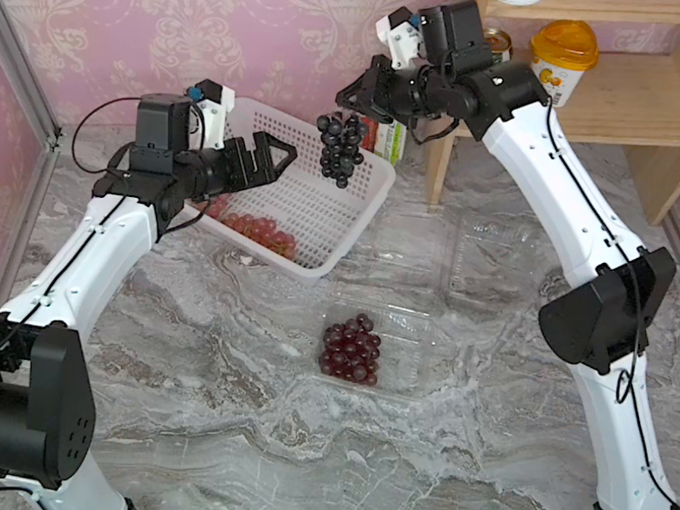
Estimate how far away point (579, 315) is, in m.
0.576
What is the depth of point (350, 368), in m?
0.861
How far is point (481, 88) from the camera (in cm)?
62.8
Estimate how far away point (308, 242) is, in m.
1.054
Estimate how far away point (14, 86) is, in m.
1.136
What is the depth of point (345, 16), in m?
1.058
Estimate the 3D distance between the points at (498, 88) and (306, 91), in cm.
60.2
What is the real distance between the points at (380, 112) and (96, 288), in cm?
39.5
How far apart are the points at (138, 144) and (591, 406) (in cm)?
55.3
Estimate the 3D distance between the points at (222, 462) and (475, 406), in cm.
36.2
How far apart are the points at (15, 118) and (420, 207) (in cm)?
76.4
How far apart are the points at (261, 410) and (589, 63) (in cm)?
68.2
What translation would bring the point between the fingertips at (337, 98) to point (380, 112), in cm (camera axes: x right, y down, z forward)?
4.9, 2.8, -8.3
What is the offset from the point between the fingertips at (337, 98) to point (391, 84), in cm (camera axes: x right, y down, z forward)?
6.2, -0.4, -9.1
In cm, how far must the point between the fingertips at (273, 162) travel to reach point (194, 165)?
15.3
